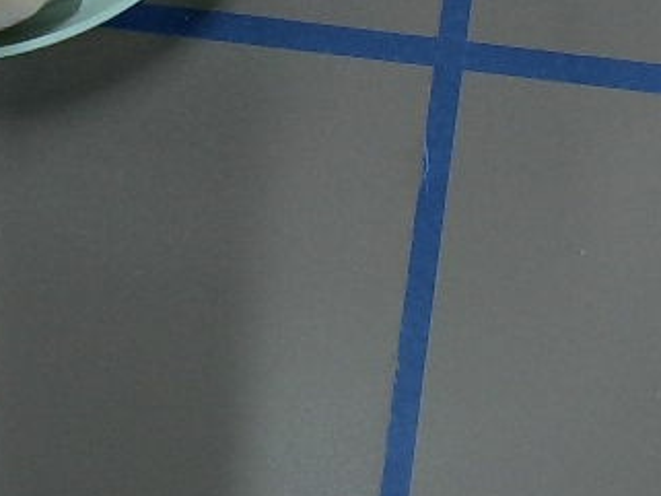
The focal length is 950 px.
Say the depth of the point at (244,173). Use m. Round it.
About 0.34 m.
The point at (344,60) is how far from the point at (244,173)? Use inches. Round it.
About 2 in.
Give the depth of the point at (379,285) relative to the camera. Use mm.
About 340 mm.
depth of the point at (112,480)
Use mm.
About 348 mm.
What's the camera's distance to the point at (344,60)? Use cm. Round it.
About 33 cm.
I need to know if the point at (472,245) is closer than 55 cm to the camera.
Yes.
